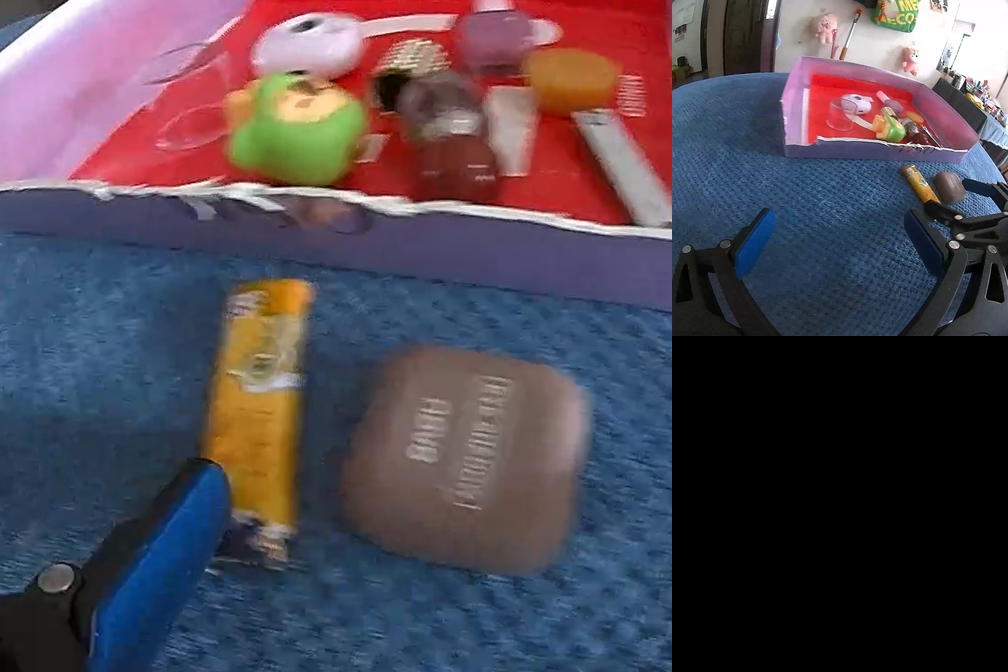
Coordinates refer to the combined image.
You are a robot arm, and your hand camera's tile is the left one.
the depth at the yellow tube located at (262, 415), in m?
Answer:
0.130 m
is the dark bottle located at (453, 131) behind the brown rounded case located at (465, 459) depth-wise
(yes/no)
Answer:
Yes
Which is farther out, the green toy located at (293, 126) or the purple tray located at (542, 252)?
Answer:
The green toy
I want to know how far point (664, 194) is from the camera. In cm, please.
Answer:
14.5 cm
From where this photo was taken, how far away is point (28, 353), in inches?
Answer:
6.7 in
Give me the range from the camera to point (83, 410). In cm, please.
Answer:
15.2 cm
